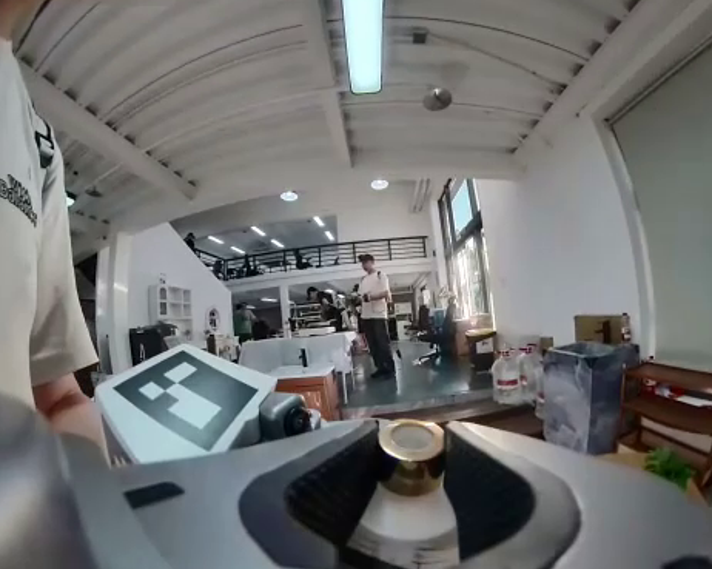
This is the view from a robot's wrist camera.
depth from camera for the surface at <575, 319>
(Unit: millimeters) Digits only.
1520
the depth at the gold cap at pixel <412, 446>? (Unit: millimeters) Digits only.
85
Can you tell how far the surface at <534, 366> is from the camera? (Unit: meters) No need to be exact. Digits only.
1.78
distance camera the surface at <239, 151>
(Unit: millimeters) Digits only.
2295
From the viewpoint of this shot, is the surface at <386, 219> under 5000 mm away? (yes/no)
no
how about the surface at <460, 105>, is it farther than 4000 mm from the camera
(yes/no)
no
